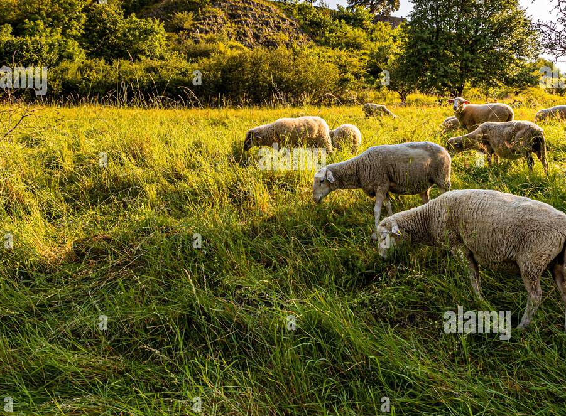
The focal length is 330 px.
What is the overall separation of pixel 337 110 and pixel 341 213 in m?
11.7

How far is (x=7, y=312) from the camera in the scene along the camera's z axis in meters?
3.58

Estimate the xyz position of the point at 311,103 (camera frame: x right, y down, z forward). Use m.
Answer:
(1.84, -6.56, 20.13)

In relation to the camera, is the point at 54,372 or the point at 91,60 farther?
the point at 91,60

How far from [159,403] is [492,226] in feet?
10.5

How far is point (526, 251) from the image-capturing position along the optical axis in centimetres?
284

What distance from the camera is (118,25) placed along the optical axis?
133ft

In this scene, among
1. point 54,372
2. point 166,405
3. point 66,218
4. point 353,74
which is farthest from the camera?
point 353,74

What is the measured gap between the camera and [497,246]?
3055 mm

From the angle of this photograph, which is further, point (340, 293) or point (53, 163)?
point (53, 163)

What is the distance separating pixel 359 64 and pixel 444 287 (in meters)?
35.5

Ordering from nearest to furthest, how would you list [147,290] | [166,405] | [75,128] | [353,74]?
[166,405]
[147,290]
[75,128]
[353,74]

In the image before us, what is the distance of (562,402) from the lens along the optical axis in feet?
7.42

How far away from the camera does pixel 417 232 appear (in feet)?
12.3

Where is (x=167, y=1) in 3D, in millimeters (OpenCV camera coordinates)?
(-19578, -35415, 55162)

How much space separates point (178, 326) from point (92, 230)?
249 centimetres

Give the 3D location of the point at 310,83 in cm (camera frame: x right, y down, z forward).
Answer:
(186, -838, 2166)

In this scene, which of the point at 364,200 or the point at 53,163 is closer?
the point at 364,200

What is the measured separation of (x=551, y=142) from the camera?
24.5ft

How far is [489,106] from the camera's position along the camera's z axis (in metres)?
8.98

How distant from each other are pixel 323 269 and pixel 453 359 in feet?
4.98

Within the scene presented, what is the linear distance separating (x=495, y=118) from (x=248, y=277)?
340 inches

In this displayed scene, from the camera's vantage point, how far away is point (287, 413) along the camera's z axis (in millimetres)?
2483
